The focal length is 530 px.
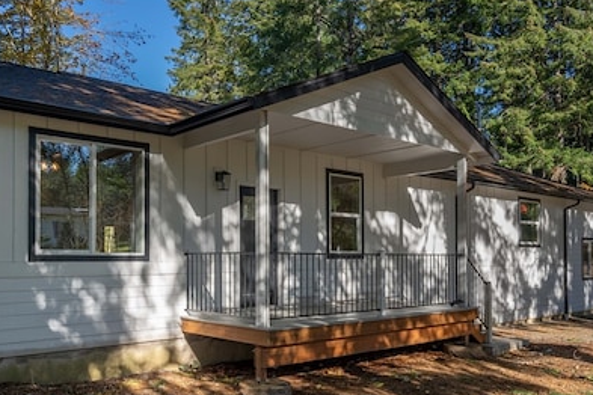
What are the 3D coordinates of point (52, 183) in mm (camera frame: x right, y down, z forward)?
(-2819, -165, 5914)

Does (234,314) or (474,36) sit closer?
(234,314)

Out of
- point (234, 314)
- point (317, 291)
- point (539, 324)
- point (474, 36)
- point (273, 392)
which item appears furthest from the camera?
point (474, 36)

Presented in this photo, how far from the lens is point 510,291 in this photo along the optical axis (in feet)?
41.8

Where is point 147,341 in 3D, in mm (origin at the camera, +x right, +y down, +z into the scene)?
(-1935, 1866, 6619)

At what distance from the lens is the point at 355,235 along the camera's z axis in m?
9.62

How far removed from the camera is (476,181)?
11518 mm

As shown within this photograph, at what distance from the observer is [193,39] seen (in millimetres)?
26654

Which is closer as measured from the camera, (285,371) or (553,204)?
(285,371)

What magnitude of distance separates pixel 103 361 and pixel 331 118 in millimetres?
4205

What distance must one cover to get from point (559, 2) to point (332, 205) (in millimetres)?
18445

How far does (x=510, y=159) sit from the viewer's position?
72.5 feet

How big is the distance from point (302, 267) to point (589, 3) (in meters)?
19.2

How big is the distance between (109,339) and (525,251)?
10404mm

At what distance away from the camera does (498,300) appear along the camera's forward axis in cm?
1244

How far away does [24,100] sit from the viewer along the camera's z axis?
5609mm

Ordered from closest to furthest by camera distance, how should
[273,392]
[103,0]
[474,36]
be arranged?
[273,392], [103,0], [474,36]

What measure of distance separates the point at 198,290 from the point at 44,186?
2.52m

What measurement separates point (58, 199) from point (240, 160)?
2864 mm

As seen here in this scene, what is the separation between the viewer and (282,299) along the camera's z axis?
820cm

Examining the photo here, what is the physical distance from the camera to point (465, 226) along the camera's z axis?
8976mm

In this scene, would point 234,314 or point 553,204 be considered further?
point 553,204

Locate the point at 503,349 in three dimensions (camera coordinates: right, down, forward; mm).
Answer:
(3459, 2572, 9144)
